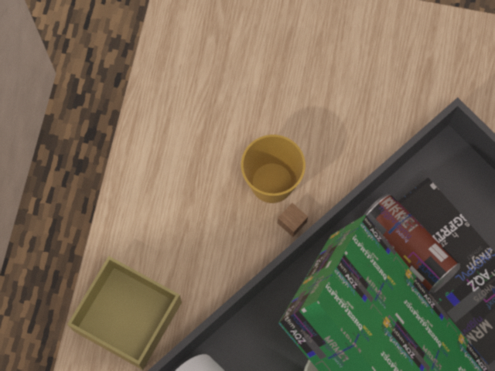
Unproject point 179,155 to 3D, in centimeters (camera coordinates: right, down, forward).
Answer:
(-9.4, -4.1, 154.9)

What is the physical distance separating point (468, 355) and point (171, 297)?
394 mm

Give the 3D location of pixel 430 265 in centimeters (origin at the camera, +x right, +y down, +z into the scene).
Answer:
(23.2, 10.1, 141.5)

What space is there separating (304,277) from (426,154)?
0.244 m

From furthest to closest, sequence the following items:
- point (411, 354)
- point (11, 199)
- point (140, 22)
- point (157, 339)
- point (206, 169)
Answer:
point (140, 22) > point (11, 199) > point (206, 169) > point (157, 339) > point (411, 354)

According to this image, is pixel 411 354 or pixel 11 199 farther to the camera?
pixel 11 199

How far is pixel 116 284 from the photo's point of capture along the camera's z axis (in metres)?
1.493

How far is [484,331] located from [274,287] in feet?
0.913

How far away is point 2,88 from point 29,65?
0.143 metres

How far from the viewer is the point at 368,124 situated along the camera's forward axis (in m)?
1.562

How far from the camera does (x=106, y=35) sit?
226.8 cm

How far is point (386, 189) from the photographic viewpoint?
1530 mm

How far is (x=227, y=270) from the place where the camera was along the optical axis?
1501 millimetres

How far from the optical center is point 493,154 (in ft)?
4.933

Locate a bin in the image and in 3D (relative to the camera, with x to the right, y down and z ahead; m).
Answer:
(125, 312), at (-0.161, 0.169, 1.481)

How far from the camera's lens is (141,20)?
7.473ft

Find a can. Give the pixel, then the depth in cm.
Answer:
(413, 243), 142.4 cm

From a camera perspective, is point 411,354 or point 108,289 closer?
point 411,354

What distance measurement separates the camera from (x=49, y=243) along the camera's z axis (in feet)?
7.019
